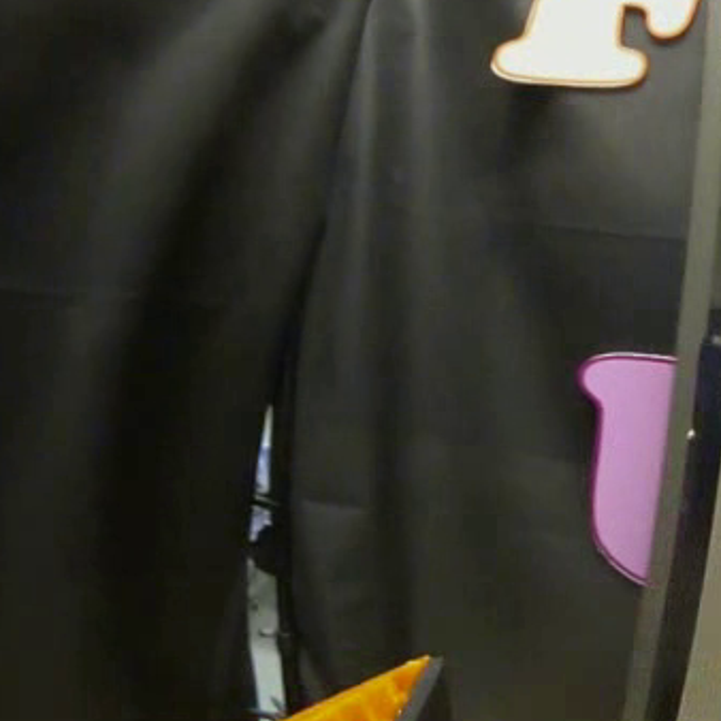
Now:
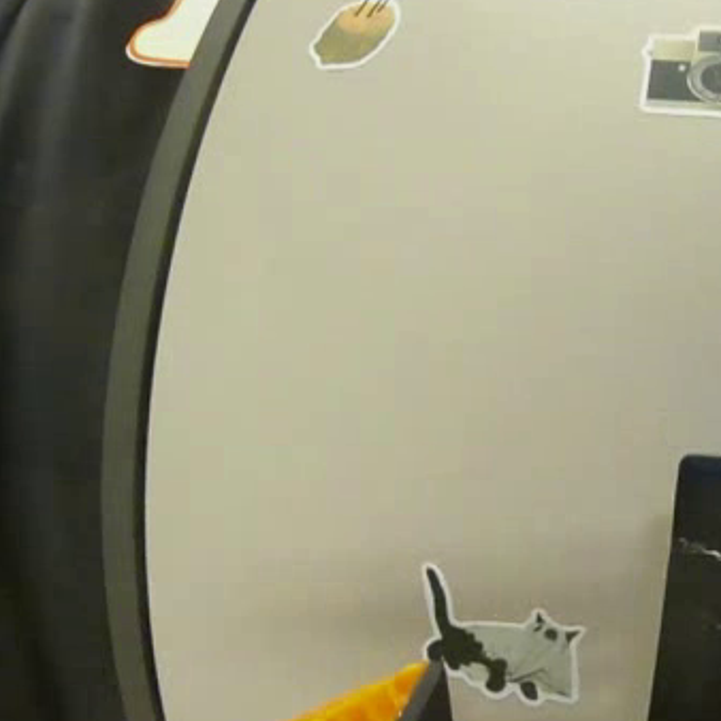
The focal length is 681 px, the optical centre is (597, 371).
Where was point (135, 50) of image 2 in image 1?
[501, 67]
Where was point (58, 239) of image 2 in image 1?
[447, 237]
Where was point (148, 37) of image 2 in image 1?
[511, 55]
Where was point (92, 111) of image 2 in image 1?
[452, 122]
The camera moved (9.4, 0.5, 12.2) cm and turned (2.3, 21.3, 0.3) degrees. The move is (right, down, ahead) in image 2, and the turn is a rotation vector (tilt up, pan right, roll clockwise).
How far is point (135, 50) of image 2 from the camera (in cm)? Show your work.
In image 1: (501, 67)
Lens distortion: too large to triangulate
Depth by eye ≈ 48.2 cm
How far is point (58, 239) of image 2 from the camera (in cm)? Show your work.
In image 1: (447, 237)
Lens distortion: too large to triangulate
Depth by eye ≈ 47.6 cm
